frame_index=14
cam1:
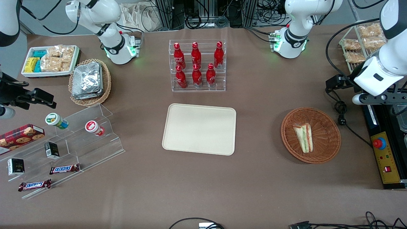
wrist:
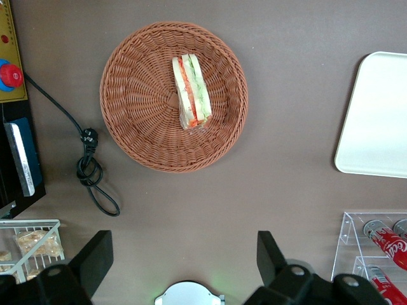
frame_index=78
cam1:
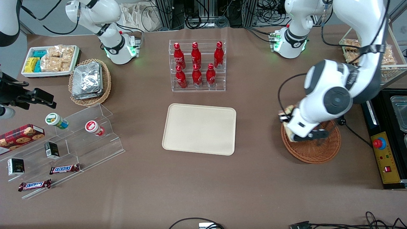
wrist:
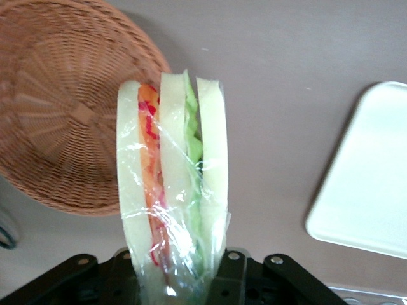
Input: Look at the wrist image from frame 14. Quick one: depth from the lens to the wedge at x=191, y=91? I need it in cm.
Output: 43.7cm
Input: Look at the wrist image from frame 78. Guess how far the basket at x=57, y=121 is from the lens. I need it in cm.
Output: 36.1cm
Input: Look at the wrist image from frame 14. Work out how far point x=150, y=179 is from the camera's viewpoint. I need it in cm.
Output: 59.6cm
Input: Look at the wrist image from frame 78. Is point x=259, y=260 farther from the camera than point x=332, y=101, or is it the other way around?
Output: Point x=259, y=260
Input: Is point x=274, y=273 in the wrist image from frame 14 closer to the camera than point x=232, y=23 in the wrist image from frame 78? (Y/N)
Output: Y
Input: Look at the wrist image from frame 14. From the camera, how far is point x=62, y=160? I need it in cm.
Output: 58.3cm
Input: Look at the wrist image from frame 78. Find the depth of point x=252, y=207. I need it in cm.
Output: 41.3cm
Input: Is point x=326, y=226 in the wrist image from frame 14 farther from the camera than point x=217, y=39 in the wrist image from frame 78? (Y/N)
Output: Y
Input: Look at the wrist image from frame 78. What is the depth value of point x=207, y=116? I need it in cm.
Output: 10.8cm
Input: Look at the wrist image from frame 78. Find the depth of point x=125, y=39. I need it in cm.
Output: 29.4cm
